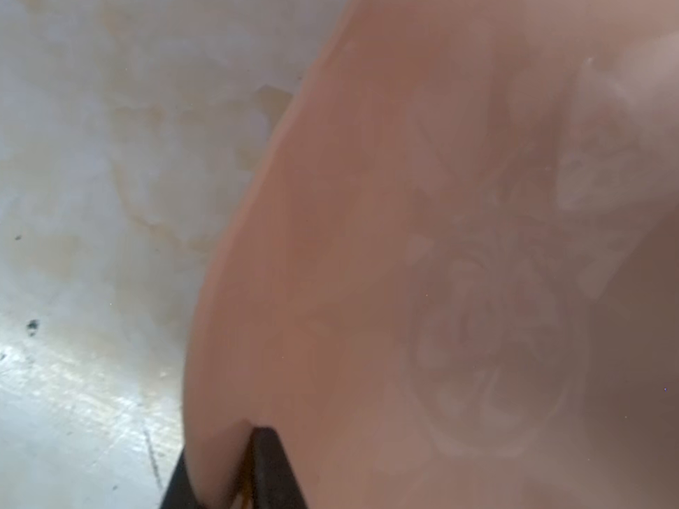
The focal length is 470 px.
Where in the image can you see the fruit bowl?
(523, 225)

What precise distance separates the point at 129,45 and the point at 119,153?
1.41 inches

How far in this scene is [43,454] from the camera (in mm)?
151

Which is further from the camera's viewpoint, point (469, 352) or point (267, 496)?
point (469, 352)

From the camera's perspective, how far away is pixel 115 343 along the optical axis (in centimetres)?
15.4

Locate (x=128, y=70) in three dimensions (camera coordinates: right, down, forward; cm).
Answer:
(-7.3, -5.9, 14.5)

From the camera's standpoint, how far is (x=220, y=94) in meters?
0.16

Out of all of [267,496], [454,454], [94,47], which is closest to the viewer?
[267,496]

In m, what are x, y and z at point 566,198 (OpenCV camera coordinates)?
(0.079, -0.021, 0.193)

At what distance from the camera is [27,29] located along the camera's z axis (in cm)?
13.3

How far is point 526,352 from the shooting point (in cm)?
18.9

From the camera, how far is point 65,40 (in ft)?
0.45

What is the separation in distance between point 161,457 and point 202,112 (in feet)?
0.37

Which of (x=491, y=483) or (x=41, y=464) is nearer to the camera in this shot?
(x=41, y=464)

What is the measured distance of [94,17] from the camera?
0.14 m

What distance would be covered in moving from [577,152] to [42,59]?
0.19 m

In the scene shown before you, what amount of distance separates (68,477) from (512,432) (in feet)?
0.50

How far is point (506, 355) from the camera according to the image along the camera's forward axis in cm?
18.7
